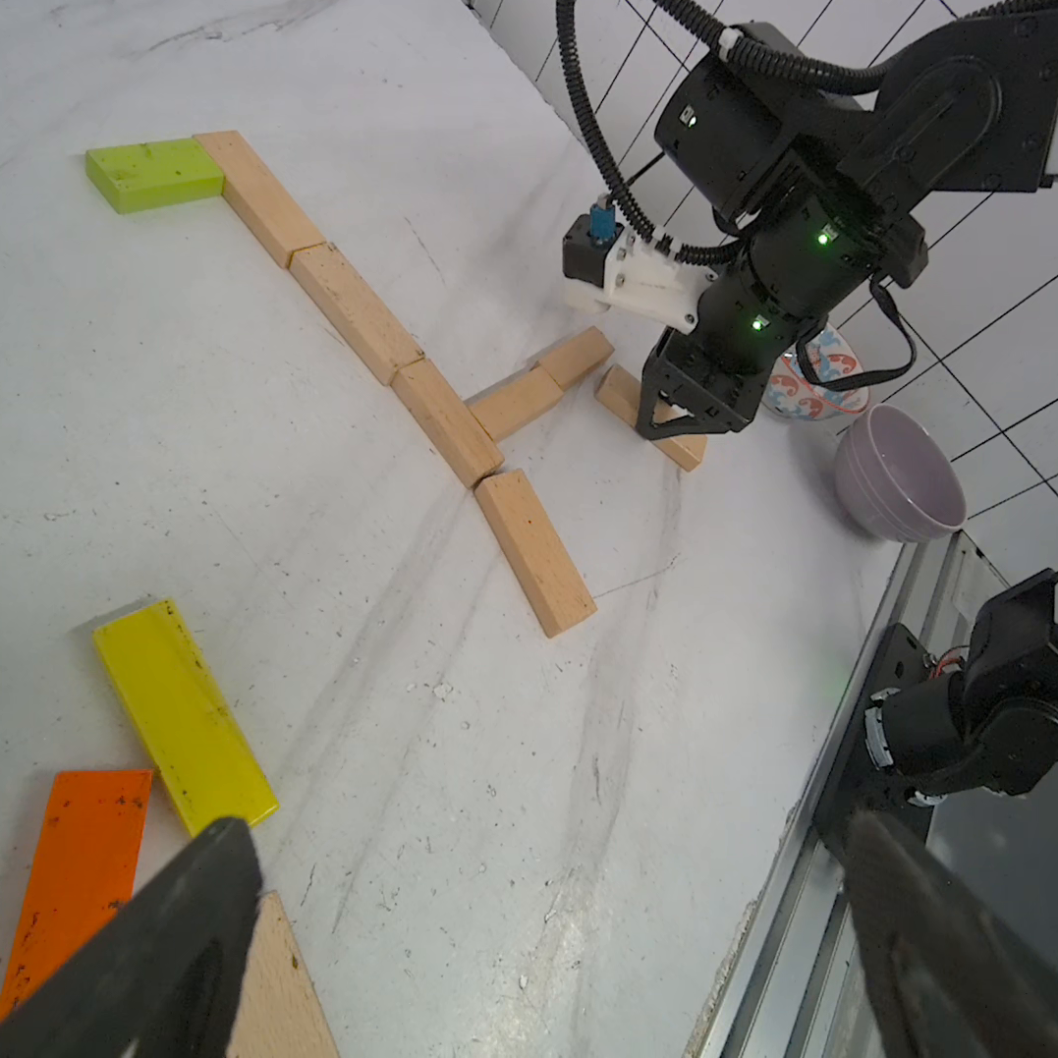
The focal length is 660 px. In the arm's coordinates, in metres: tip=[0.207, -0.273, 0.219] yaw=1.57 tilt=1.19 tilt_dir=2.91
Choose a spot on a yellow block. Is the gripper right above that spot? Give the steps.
Yellow block: pixel (174, 703)
Spot straight below the gripper: (254, 946)
Gap right in the image ≈ -0.049 m
Gap up in the image ≈ 0.068 m
Image right, in the arm's axes = (cos(yaw), sin(yaw)) = (cos(1.57), sin(1.57)) = (0.001, 1.000)
Image up, in the arm's axes = (-sin(yaw), cos(yaw)) = (-1.000, 0.001)
Move = gap right · image right + gap up · image up = -0.049 · (0.001, 1.000) + 0.068 · (-1.000, 0.001) = (-0.068, -0.049) m
Goal = tip + move = (0.207, -0.273) + (-0.068, -0.049) = (0.139, -0.322) m
Distance to move = √((-0.068)² + (-0.049)²) = 0.084 m
Lined up (within 0.02 m)? 0.084 ≥ 0.02, so no
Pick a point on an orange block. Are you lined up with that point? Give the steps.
Orange block: pixel (83, 875)
Spot straight below the gripper: (254, 946)
Gap right in the image ≈ -0.059 m
Gap up in the image ≈ 0.015 m
Image right, in the arm's axes = (cos(yaw), sin(yaw)) = (cos(1.57), sin(1.57)) = (0.001, 1.000)
Image up, in the arm's axes = (-sin(yaw), cos(yaw)) = (-1.000, 0.001)
Move = gap right · image right + gap up · image up = -0.059 · (0.001, 1.000) + 0.015 · (-1.000, 0.001) = (-0.015, -0.059) m
Goal = tip + move = (0.207, -0.273) + (-0.015, -0.059) = (0.192, -0.332) m
Distance to move = √((-0.015)² + (-0.059)²) = 0.061 m
Lined up (within 0.02 m)? 0.061 ≥ 0.02, so no
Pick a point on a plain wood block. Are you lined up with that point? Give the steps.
Plain wood block: pixel (515, 511)
Spot straight below the gripper: (254, 946)
Gap right in the image ≈ 0.091 m
Gap up in the image ≈ 0.194 m
Image right, in the arm's axes = (cos(yaw), sin(yaw)) = (cos(1.57), sin(1.57)) = (0.001, 1.000)
Image up, in the arm's axes = (-sin(yaw), cos(yaw)) = (-1.000, 0.001)
Move = gap right · image right + gap up · image up = 0.091 · (0.001, 1.000) + 0.194 · (-1.000, 0.001) = (-0.194, 0.091) m
Goal = tip + move = (0.207, -0.273) + (-0.194, 0.091) = (0.013, -0.182) m
Distance to move = √((-0.194)² + 0.091²) = 0.214 m
Lined up (within 0.02 m)? 0.214 ≥ 0.02, so no
